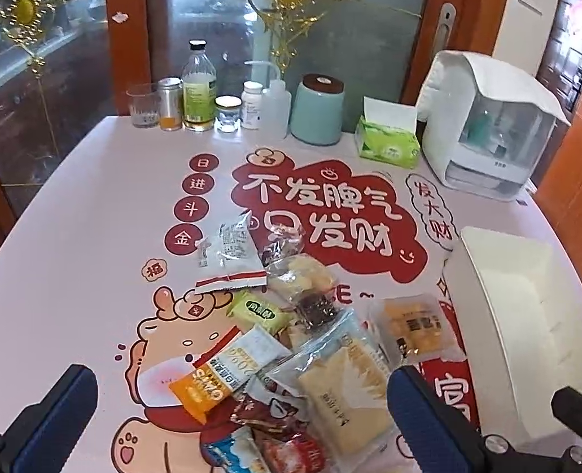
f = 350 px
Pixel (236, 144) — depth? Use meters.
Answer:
0.686
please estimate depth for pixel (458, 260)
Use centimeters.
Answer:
46.5
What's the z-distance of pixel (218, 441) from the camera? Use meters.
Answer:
0.294
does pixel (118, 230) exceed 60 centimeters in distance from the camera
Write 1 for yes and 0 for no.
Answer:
0
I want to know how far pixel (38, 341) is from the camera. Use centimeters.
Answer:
32.6
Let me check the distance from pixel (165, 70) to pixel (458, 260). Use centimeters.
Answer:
70.6
